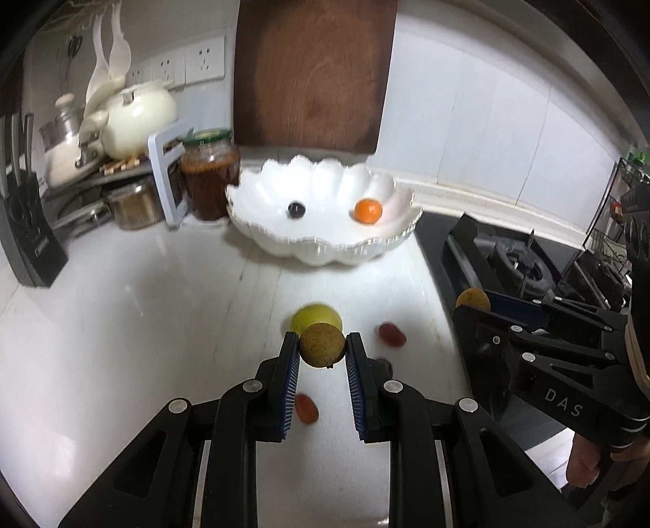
Prompt: The small brown-yellow fruit at pixel <322, 344> is where the dark grape at pixel <296, 209> needs to go. Does it have to move closer to the camera or farther from the camera?
Response: closer

Prompt: Does the small orange at pixel <367, 211> have a width smaller than 2 cm?
Response: no

Prompt: To be at the small brown-yellow fruit at pixel <322, 344>, must the wooden board at pixel <313, 73> go farther from the camera or closer to it?
Response: closer

Prompt: If the red grape at pixel <391, 334> is the reference, is the dark grape at pixel <296, 209> closer to the camera or farther away?
Response: farther

Prompt: Within the camera frame, is the white scalloped bowl at pixel <325, 251> situated up or down from the red grape at pixel <391, 334>?
Response: up

Prompt: On screen, must the wooden board at pixel <313, 73> move down or up to reach the dark grape at pixel <296, 209>?
Response: down

Prompt: In the camera's frame, what displacement brings the white scalloped bowl at pixel <325, 251> to where the small orange at pixel <367, 211> is? Give left/right, up/down and forward/back.
Response: right by 6.7 cm / up by 7.5 cm / forward by 11.4 cm

Prompt: Which direction on screen, down or up, brings the small brown-yellow fruit at pixel <322, 344> to the wooden board at pixel <313, 73>?
Response: up

